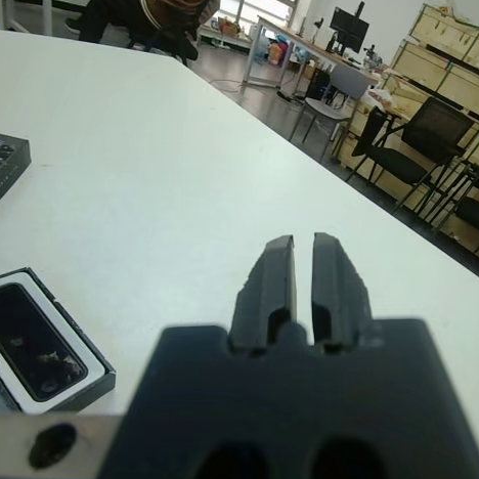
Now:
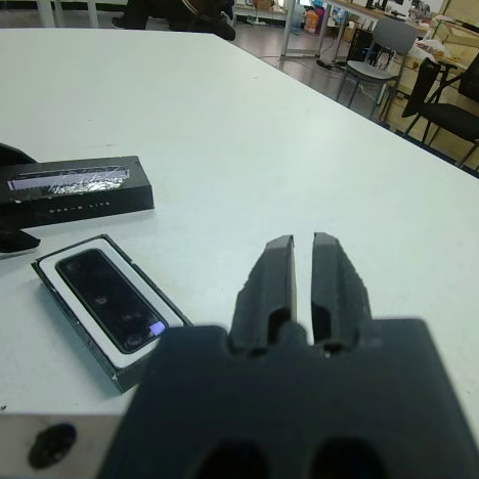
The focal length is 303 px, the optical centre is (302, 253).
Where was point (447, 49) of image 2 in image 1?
[394, 100]
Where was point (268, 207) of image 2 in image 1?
[210, 243]
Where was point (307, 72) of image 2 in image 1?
[267, 101]
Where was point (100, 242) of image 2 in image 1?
[22, 276]
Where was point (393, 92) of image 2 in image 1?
[345, 132]
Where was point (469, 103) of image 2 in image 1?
[410, 151]
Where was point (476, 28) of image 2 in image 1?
[420, 85]
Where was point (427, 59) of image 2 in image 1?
[376, 108]
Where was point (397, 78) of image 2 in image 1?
[349, 120]
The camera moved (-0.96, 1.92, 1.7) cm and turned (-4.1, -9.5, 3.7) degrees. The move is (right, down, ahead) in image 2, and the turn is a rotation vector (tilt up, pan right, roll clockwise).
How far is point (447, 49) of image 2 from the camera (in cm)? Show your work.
Same point in image 1: (394, 100)
Lens distortion: small
With the camera's turn undone = (394, 100) rotated by (4.1, 9.5, -3.7) degrees = (445, 52)
Parallax in y = 52 - 49 = 3 px, too small to triangulate
Depth ≈ 224.2 cm
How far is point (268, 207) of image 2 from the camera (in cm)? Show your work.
Same point in image 1: (210, 243)
Lens distortion: small
With the camera's turn undone = (210, 243) rotated by (4.1, 9.5, -3.7) degrees = (261, 226)
Parallax in y = 226 - 207 = 19 px
Pixels from centre = 226 - 253 = -27 px
Depth = (focal length · move down - pixels from centre · move ahead) / parallax = (303 · 1.92 - (-27) · 1.7) / 19 = (581.76 - (-45.9)) / 19 = 627.66 / 19 = 33.0 cm
